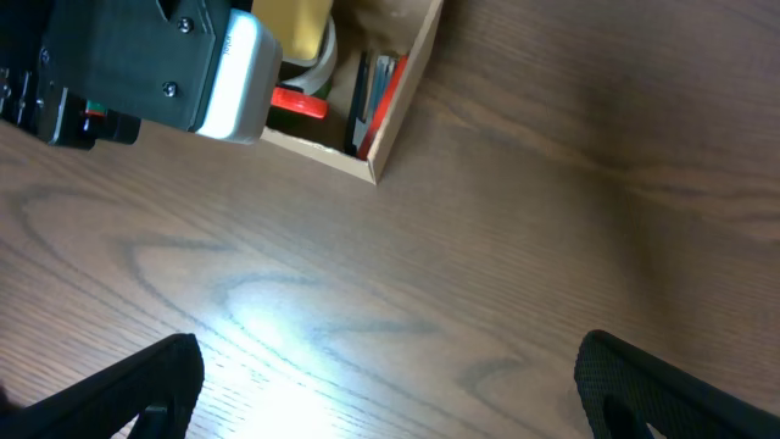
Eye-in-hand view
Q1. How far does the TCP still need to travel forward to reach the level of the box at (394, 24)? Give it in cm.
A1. 30.5

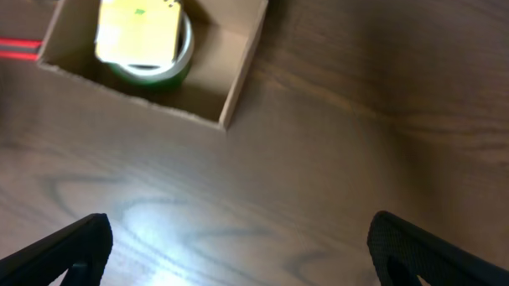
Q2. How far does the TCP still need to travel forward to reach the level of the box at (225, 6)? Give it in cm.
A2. 26.4

